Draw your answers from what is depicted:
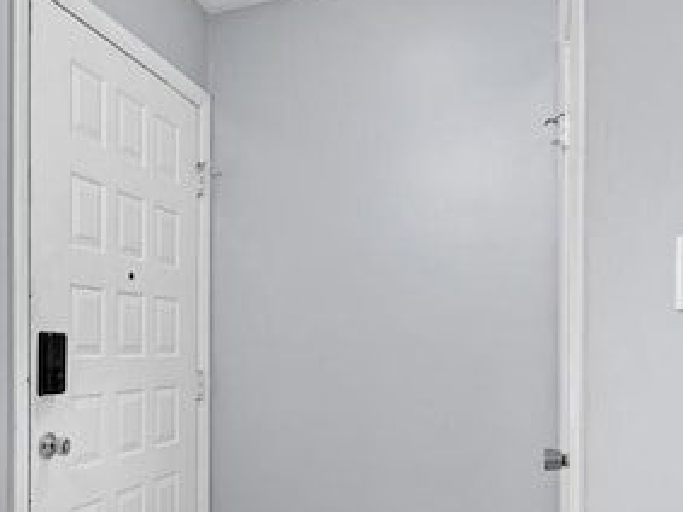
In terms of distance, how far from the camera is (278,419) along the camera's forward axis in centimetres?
255

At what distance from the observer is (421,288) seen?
2474mm

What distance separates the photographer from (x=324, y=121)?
2.61 metres

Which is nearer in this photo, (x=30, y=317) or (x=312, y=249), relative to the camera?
(x=30, y=317)

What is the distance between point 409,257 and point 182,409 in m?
0.92

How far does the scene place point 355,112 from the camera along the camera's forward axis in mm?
2594

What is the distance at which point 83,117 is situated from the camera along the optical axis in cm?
196

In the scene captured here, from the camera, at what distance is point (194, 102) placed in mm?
2606

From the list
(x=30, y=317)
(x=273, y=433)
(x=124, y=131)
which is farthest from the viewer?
(x=273, y=433)

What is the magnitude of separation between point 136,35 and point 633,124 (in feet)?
5.01

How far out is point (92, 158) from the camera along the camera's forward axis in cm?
198

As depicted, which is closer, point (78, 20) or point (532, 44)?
point (78, 20)

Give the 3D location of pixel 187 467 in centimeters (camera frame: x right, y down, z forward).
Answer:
(-54, 74, 244)

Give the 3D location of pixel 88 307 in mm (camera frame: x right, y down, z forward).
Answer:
(-696, 142, 1917)

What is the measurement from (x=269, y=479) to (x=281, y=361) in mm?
429

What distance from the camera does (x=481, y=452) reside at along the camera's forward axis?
236 centimetres

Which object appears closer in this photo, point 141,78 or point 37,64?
point 37,64

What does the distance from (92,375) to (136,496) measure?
46cm

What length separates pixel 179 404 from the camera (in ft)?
7.90

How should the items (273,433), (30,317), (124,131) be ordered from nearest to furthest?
(30,317), (124,131), (273,433)

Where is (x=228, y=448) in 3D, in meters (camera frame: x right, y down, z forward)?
(-0.42, 0.71, 2.58)

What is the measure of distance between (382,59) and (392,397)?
3.73 feet

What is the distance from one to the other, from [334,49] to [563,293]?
114 cm
